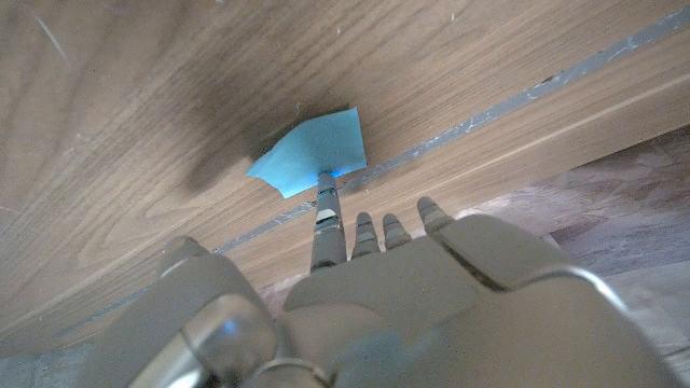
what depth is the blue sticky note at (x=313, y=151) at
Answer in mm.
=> about 163 mm
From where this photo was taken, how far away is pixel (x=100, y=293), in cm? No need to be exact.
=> about 32 cm
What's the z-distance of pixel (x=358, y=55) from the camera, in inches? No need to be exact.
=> about 4 in
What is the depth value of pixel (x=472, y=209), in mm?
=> about 423 mm
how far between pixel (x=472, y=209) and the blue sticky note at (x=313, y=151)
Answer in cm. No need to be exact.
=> about 36 cm
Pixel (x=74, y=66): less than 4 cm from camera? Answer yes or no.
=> no
